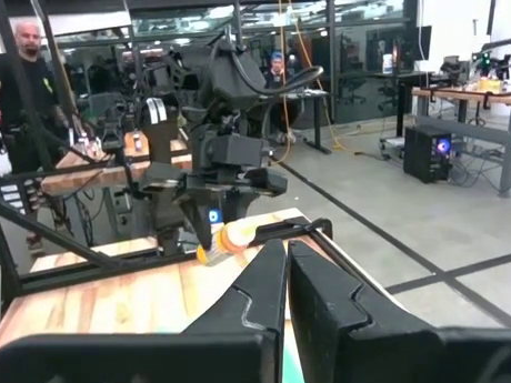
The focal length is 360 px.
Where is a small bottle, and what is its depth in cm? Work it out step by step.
Location: (232, 238)
Endpoints: (219, 230), (233, 256)
Apparent size = sqrt((233 - 219)^2 + (256 - 230)^2) = 30 px
True size: about 3.8 cm
Depth = focal length * true size / apparent size = 360 * 3.8 / 30 = 45.6 cm
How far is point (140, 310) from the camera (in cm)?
74.2
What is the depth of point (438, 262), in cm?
229.0
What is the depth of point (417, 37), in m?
3.640
